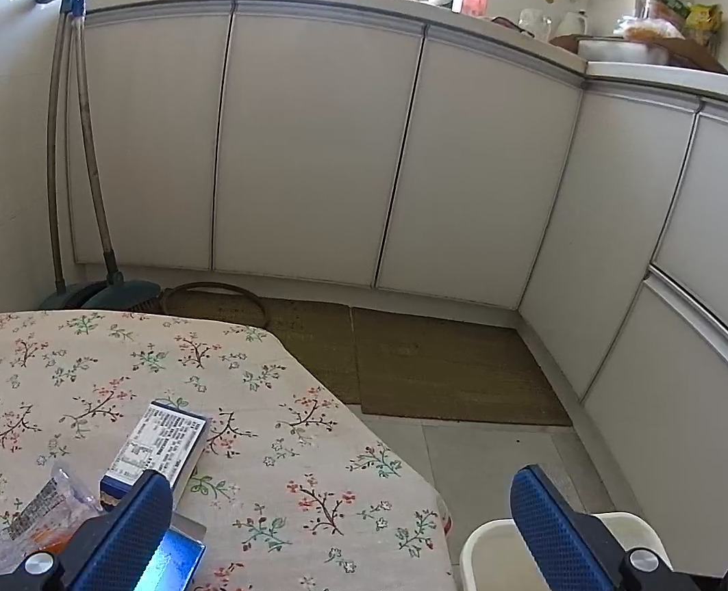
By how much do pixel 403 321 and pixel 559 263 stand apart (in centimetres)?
42.1

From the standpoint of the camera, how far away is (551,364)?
969mm

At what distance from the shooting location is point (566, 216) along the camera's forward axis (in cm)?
91.4

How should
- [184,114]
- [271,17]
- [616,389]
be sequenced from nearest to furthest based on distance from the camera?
[616,389]
[271,17]
[184,114]

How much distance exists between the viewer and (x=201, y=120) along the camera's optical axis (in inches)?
32.25

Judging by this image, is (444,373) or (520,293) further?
(520,293)

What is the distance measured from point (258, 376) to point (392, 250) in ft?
2.132

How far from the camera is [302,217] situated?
951 mm

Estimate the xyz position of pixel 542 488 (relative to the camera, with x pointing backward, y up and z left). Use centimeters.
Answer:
(-8.9, -4.6, -4.5)

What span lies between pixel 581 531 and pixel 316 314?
98.5 cm

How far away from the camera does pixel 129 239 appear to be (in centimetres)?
92.2

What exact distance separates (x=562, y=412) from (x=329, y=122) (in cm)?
82.3

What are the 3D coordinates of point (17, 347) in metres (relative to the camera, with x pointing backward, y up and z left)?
(-0.350, -0.042, 0.383)

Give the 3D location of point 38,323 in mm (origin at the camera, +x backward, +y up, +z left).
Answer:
(-392, -18, 383)

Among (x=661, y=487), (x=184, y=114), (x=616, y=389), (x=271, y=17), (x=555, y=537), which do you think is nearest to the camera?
(x=555, y=537)

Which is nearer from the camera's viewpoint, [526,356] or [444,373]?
[444,373]

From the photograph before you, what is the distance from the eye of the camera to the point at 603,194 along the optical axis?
77.5 centimetres

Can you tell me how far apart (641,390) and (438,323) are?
591mm

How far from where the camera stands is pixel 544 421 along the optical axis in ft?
2.733

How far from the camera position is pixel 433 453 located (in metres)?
0.706

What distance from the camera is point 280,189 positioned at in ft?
2.996

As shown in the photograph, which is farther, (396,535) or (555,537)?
(396,535)

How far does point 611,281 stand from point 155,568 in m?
0.839
